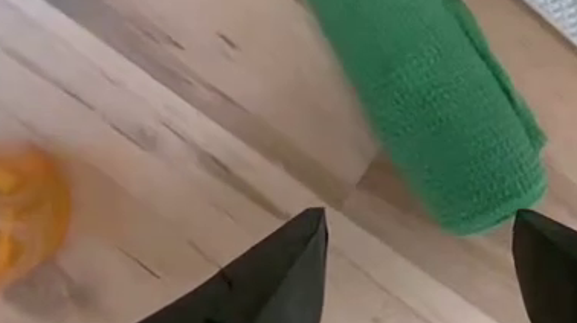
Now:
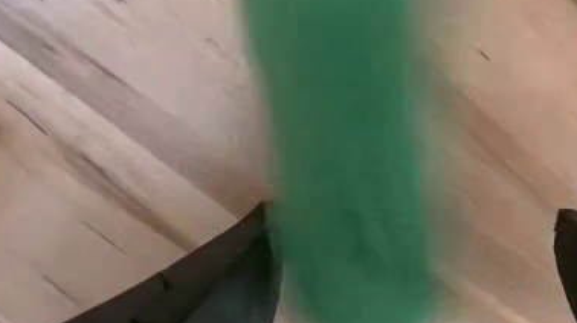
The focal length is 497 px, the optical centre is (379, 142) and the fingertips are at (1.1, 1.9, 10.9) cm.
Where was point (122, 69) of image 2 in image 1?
[239, 96]
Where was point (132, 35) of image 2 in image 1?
[245, 73]
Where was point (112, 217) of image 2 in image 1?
[235, 201]
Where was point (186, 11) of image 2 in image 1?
[283, 55]
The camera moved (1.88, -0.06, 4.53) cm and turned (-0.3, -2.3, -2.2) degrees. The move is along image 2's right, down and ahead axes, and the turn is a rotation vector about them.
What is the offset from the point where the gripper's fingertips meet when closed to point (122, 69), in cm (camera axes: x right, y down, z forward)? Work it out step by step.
Match in image 1: (239, 96)
Lens distortion: small
Corrected for the turn = (239, 96) rotated by (0.3, 2.3, 2.2) degrees = (262, 89)
Disparity in x = 262 - 122 = 140 px
Pixels from centre = 262 - 379 = -117 px
Depth = (focal length * move right - pixels from centre * move ahead) / disparity = (497 * 1.88 - (-117) * 4.53) / 140 = (934.36 - (-530.01)) / 140 = 1464.37 / 140 = 10.5 cm
Right of the camera = (x - centre x) * depth / focal length = (122 - 379) * 10.5 / 497 = -5.4 cm
Down from the camera = (y - centre y) * depth / focal length = (69 - 142) * 10.5 / 497 = -1.5 cm
Offset = (right, down, depth) - fingertips = (-5.4, -1.5, 10.5) - (1.1, 1.9, 10.9) = (-6.5, -3.4, -0.4) cm
Is that point where the fingertips would close? no
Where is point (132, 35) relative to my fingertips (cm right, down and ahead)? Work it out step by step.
Match in image 1: (245, 73)
Lens distortion: small
Corrected for the turn = (245, 73) rotated by (0.3, 2.3, 2.2) degrees = (269, 66)
Disparity in x = 269 - 132 = 137 px
Pixels from centre = 269 - 379 = -110 px
Depth = (focal length * move right - pixels from centre * move ahead) / disparity = (497 * 1.88 - (-110) * 4.53) / 137 = (934.36 - (-498.3)) / 137 = 1432.66 / 137 = 10.5 cm
Right of the camera = (x - centre x) * depth / focal length = (132 - 379) * 10.5 / 497 = -5.2 cm
Down from the camera = (y - centre y) * depth / focal length = (35 - 142) * 10.5 / 497 = -2.3 cm
Offset = (right, down, depth) - fingertips = (-5.2, -2.3, 10.5) - (1.1, 1.9, 10.9) = (-6.3, -4.2, -0.4) cm
Is that point where the fingertips would close? no
